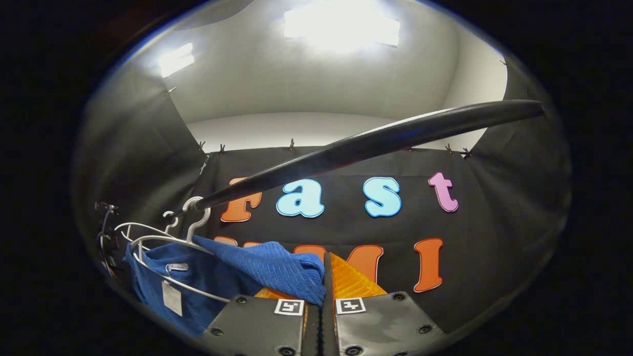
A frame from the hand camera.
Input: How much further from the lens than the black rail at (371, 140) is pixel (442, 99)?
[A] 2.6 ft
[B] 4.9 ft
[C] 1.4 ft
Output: B
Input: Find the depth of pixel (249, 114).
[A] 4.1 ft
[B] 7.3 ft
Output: B
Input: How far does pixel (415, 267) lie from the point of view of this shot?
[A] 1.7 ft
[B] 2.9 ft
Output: A
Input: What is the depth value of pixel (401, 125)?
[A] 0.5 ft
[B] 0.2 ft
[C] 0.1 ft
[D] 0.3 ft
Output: D
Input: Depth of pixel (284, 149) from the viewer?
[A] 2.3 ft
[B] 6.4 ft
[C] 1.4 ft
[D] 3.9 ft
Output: D
